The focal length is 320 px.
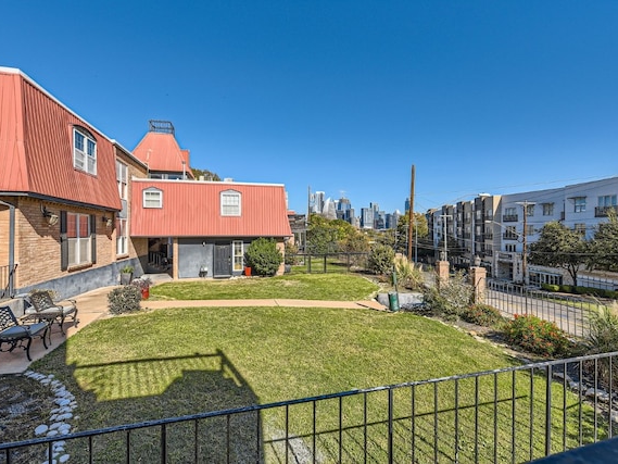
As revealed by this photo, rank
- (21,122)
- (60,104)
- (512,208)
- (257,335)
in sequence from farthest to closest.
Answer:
1. (512,208)
2. (60,104)
3. (21,122)
4. (257,335)

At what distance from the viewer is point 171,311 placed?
9.99 m

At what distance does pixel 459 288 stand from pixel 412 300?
2.25 metres

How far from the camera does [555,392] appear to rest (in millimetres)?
5678

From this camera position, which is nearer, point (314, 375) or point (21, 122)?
point (314, 375)

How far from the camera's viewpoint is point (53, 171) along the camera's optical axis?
418 inches

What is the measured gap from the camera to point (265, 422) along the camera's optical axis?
14.7 ft

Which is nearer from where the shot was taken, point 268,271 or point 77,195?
point 77,195

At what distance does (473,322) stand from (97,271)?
48.5 ft

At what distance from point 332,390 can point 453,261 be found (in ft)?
183

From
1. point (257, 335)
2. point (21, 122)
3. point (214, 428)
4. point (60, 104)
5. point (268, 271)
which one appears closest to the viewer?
point (214, 428)

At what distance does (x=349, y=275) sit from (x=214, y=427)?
14544 millimetres

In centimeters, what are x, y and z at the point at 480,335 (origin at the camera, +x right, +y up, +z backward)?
(477, -287, -874)

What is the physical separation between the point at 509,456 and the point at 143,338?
282 inches

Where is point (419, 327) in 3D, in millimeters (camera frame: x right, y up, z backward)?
(3119, -2692, -8890)

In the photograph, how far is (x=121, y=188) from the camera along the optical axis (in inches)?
674

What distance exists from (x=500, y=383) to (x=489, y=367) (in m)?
0.55

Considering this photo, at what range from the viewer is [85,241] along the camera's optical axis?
1330cm

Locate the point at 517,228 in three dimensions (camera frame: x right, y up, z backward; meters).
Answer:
(28.66, 0.42, -43.13)

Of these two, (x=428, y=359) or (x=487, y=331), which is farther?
(x=487, y=331)

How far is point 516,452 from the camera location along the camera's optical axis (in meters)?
4.05

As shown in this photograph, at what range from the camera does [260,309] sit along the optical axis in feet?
34.2

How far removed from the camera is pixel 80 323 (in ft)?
28.1
